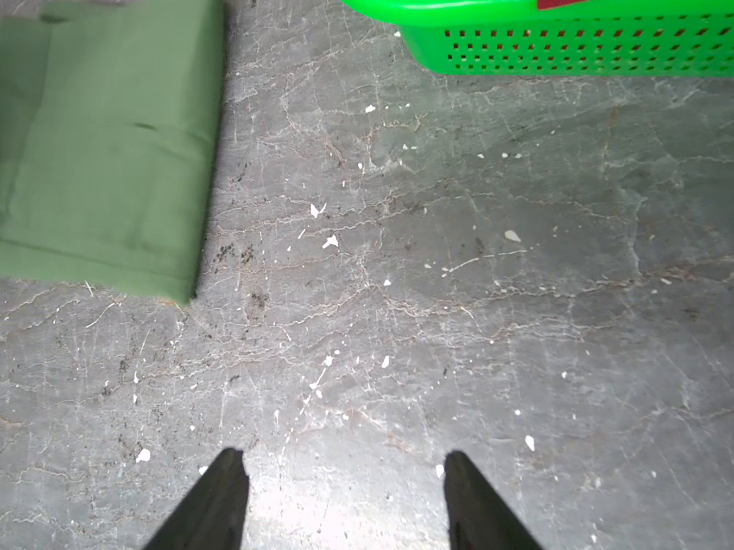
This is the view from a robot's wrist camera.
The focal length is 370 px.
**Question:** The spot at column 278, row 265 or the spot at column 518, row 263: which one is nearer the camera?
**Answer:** the spot at column 518, row 263

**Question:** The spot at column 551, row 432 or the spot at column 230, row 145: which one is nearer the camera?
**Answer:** the spot at column 551, row 432

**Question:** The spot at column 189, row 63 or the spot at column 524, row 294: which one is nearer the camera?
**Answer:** the spot at column 524, row 294

